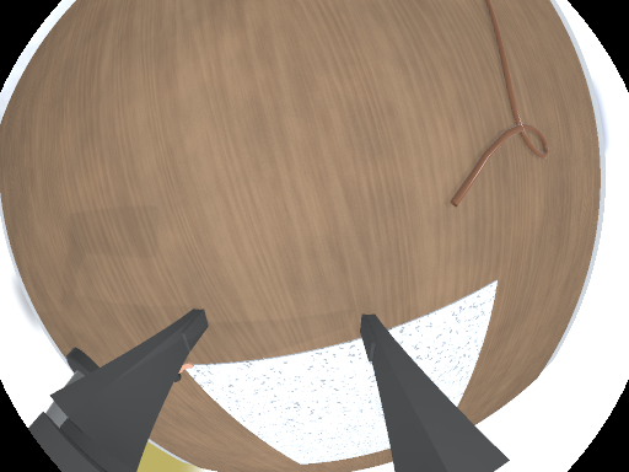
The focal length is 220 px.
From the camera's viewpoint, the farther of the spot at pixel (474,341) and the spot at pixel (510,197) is the spot at pixel (474,341).
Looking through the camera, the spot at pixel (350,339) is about 122 mm away.
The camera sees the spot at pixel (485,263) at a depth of 114 mm.
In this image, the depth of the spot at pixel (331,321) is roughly 116 mm.
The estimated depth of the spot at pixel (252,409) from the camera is 143 mm.
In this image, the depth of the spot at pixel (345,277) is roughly 108 mm.
